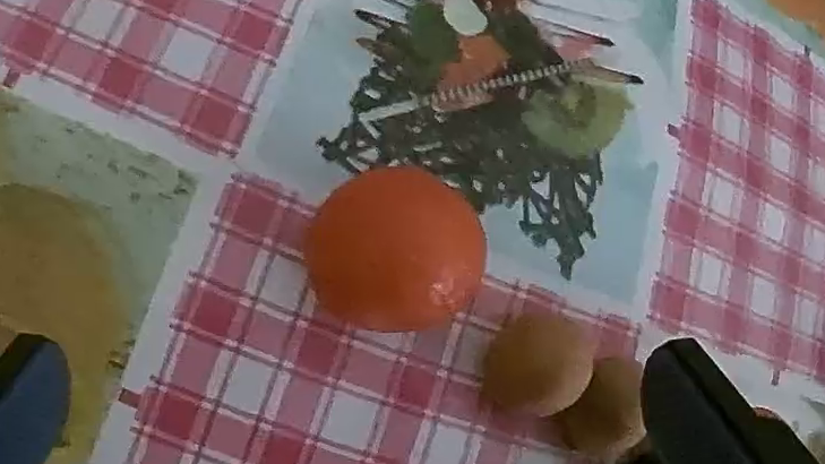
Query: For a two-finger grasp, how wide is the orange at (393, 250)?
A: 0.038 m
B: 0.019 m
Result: A
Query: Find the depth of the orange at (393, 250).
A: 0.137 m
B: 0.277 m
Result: A
